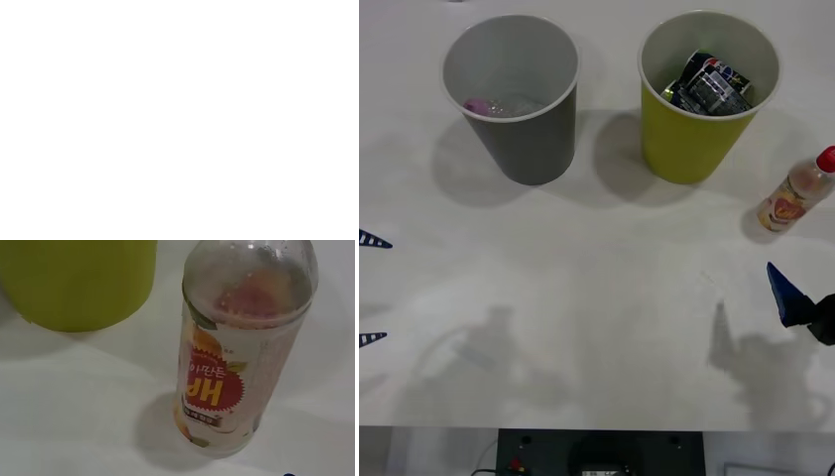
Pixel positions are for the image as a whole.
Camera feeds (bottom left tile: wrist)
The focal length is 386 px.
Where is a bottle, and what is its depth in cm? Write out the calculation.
Location: (243, 309)
Edge pixels: (184, 264), (306, 317)
Apparent size = √((306 − 184)² + (317 − 264)²) = 133 px
True size ≈ 6.5 cm
Distance = focal length × true size / apparent size = 386 × 6.5 / 133 = 18.9 cm
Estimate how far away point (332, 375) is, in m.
0.330
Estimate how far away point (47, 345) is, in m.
0.368
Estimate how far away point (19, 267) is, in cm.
31.6
